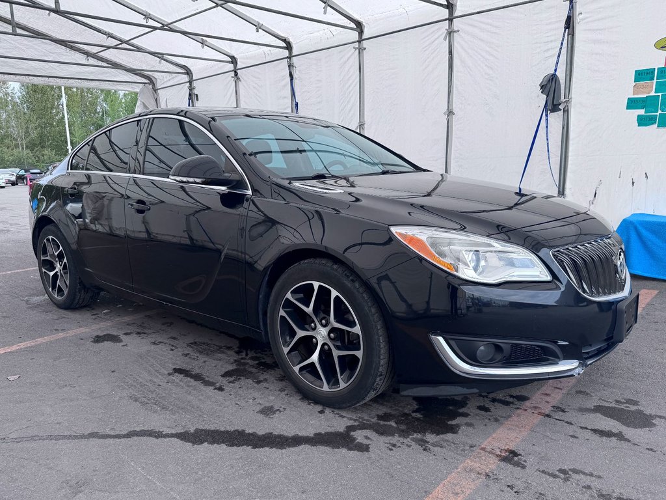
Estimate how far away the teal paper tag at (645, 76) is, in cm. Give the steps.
Endpoints: (633, 76), (655, 74)
Physical span ≈ 22.4 cm
Span in the image = √((655 − 633)² + (76 − 74)²) = 22 px
Focal length ≈ 540 px
Depth = focal length × physical span ÷ span in the image = 540 × 22.4 ÷ 22 = 549.8 cm
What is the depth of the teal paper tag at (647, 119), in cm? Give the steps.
Endpoints: (636, 120), (657, 119)
Physical span ≈ 21.6 cm
Span in the image = √((657 − 636)² + (120 − 119)²) = 21 px
Depth = focal length × physical span ÷ span in the image = 540 × 21.6 ÷ 21 = 555.4 cm
